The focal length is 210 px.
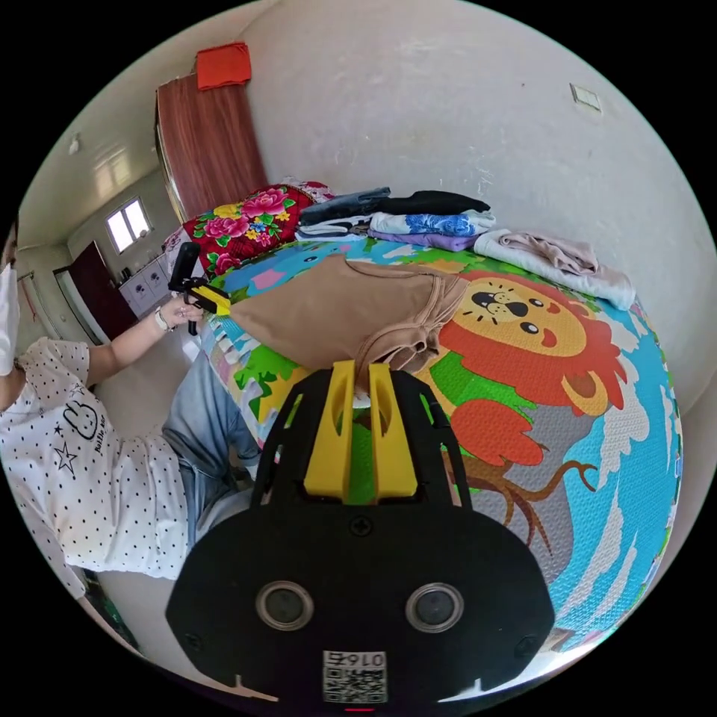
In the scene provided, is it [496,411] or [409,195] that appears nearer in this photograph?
[496,411]

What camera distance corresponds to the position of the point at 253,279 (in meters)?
0.68

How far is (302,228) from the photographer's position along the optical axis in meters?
0.90

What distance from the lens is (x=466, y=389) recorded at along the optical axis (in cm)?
23.9

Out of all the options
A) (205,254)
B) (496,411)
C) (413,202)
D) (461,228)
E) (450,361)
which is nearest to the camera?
(496,411)

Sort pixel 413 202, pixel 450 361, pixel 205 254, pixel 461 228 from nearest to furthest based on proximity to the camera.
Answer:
pixel 450 361, pixel 461 228, pixel 413 202, pixel 205 254

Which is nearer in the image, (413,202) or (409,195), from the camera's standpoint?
(413,202)

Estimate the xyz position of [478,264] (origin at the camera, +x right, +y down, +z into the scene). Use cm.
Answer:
(32.6, -28.1, 50.0)

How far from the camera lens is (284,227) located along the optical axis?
36.86 inches

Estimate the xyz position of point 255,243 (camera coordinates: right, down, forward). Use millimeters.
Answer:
(-527, -605, 868)

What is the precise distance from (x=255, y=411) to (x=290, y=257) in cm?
73.9

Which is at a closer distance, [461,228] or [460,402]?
[460,402]

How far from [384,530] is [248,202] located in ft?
5.11

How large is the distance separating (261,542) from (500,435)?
0.763 ft

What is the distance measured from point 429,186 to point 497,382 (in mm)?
1030

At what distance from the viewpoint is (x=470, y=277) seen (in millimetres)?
444

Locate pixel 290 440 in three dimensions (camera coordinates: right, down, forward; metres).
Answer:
(-0.027, 0.028, 0.073)

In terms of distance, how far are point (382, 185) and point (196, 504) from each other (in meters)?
1.50

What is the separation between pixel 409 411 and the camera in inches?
3.33

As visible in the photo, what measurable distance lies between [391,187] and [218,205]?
1.35 metres

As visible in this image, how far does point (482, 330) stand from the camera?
12.09 inches

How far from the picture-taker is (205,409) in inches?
21.19

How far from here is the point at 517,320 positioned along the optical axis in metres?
0.31
